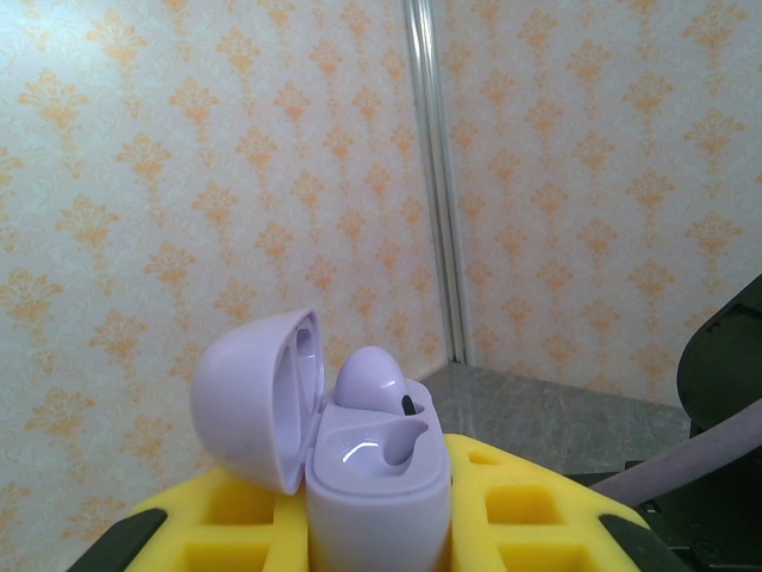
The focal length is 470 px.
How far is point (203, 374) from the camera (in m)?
0.064
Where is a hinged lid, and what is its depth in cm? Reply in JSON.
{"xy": [257, 387], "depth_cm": 5.9}
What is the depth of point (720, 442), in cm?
14.1
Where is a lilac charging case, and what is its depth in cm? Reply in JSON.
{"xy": [374, 467], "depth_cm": 6.9}
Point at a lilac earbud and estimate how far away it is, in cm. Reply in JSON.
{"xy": [372, 381], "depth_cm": 8.1}
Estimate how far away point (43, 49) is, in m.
0.450
